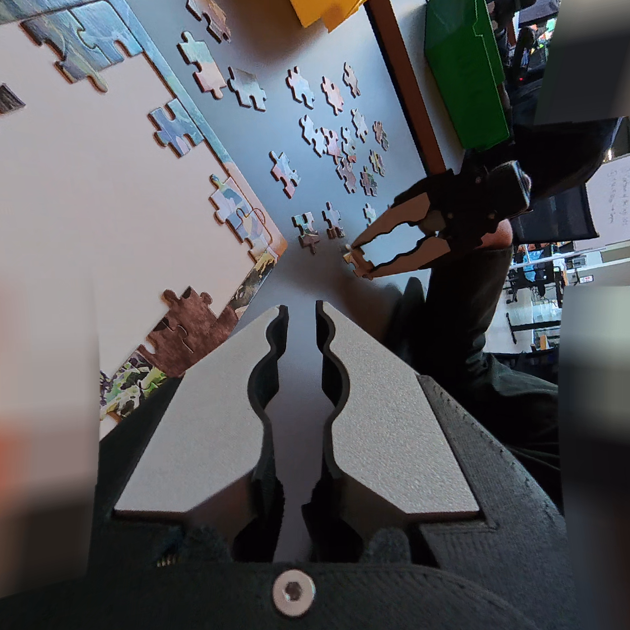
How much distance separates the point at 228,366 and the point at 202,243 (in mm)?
192

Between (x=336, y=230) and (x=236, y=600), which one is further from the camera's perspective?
(x=336, y=230)

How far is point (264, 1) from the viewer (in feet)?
1.264

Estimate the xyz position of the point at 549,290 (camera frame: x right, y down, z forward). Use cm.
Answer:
(308.1, -29.7, 492.1)

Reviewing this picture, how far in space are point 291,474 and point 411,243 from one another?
1.445 ft

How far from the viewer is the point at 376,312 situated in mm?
479

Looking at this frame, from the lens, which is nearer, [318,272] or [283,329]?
[283,329]

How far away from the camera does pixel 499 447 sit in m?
0.075

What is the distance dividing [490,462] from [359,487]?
27 mm

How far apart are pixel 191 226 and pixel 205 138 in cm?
7.7

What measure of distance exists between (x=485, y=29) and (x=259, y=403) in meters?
1.141

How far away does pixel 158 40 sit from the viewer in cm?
27.0

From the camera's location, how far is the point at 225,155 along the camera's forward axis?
30.2 centimetres

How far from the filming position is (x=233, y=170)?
0.308m

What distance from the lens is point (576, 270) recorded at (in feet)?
16.711

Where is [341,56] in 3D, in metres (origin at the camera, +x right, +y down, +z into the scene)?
(0.035, -0.344, 0.517)

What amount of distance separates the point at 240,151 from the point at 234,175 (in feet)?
0.093

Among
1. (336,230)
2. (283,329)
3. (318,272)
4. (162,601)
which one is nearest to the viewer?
(162,601)

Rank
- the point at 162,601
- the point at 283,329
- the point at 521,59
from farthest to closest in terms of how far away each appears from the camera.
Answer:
the point at 521,59, the point at 283,329, the point at 162,601

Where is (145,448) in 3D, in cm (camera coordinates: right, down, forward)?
(-3.6, 2.8, 7.3)

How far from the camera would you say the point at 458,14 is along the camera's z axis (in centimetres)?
76.7

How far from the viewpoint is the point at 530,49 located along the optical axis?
1048mm
